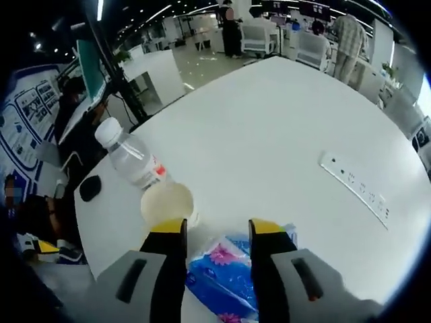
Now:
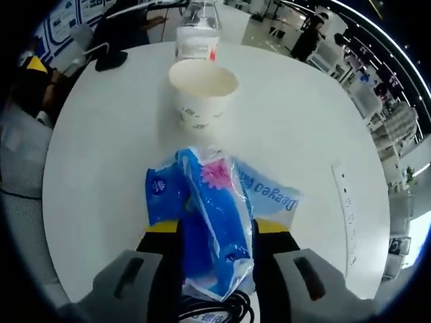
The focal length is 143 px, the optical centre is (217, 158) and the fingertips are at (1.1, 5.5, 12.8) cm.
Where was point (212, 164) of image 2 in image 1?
[215, 250]
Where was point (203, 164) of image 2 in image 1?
[210, 253]
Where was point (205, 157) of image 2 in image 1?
[207, 248]
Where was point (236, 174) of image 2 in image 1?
[235, 246]
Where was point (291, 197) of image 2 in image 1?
[289, 231]
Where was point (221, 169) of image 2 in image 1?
[223, 251]
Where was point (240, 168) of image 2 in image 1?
[236, 239]
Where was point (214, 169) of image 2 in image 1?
[218, 252]
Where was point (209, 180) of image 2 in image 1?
[219, 260]
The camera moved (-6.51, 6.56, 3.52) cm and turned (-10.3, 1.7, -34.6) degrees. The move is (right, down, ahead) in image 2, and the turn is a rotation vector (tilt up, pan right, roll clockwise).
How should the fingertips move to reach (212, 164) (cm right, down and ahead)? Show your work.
Match in image 1: (215, 250)
Lens distortion: too large to triangulate
Depth ≈ 14.7 cm
Right of the camera = (x − centre x) × depth ÷ focal length = (212 − 217) × 14.7 ÷ 143 = -0.5 cm
Down from the camera = (y − centre y) × depth ÷ focal length = (164 − 158) × 14.7 ÷ 143 = 0.6 cm
From the fingertips = (right, down, depth) − fingertips = (-0.5, 0.6, 14.7) − (1.1, 5.5, 12.8) = (-1.6, -4.9, 1.9) cm
Is that point where the fingertips would close? no
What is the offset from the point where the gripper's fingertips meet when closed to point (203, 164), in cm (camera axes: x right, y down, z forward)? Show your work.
Match in image 1: (210, 253)
Lens distortion: too large to triangulate
Depth ≈ 14.5 cm
Right of the camera = (x − centre x) × depth ÷ focal length = (203 − 217) × 14.5 ÷ 143 = -1.4 cm
Down from the camera = (y − centre y) × depth ÷ focal length = (164 − 158) × 14.5 ÷ 143 = 0.6 cm
From the fingertips = (right, down, depth) − fingertips = (-1.4, 0.6, 14.5) − (1.1, 5.5, 12.8) = (-2.5, -4.9, 1.7) cm
Is that point where the fingertips would close? no
